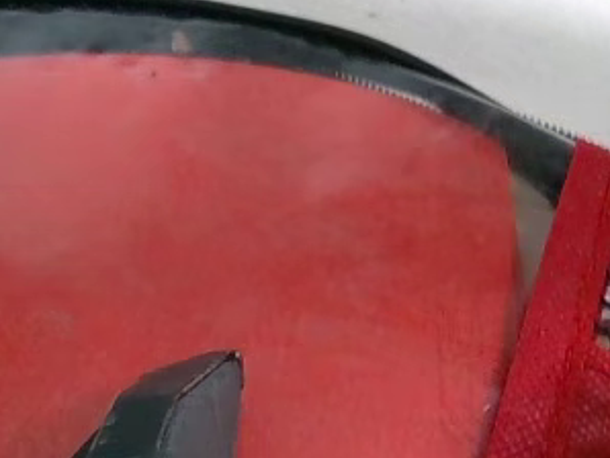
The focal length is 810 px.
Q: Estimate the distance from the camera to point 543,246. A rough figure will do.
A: Approximately 139 millimetres.
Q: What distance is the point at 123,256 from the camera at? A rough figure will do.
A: Approximately 135 millimetres.
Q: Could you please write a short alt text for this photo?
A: Close-up of a red surface with black edging
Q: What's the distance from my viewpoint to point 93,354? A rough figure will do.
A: Approximately 120 millimetres.
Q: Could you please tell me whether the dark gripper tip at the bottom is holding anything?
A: No object can be seen held by the part of the gripper that is in view.
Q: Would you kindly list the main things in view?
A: Red surface, black edging, red woven fabric strip, dark gripper tip, pale background
